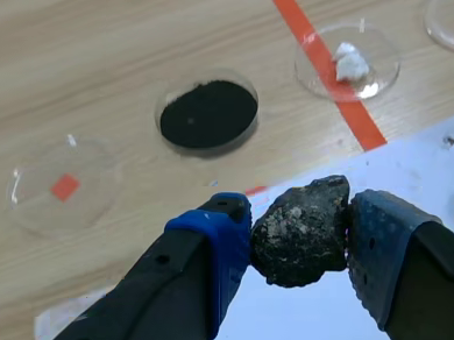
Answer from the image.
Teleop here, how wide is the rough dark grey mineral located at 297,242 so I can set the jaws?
1.1 in.

